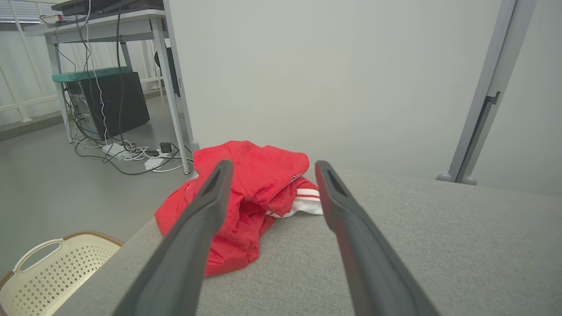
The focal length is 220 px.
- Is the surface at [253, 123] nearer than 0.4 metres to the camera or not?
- no
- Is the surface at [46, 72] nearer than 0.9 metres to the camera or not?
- no
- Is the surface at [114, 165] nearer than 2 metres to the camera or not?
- yes
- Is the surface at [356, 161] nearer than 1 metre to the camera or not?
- yes
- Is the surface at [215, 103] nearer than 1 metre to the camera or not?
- yes
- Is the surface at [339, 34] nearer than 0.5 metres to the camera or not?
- no
